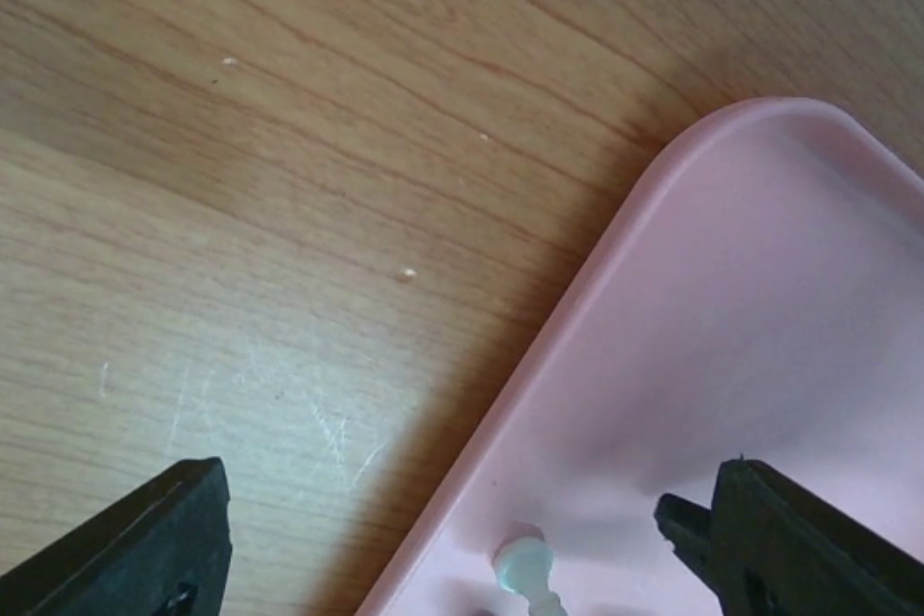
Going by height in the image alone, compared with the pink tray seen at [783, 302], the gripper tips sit lower.
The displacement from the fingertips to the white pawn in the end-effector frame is 13 millimeters to the right, 75 millimeters down and 54 millimeters forward.
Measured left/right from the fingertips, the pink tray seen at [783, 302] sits 79 millimeters to the right.
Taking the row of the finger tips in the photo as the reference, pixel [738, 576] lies below it.
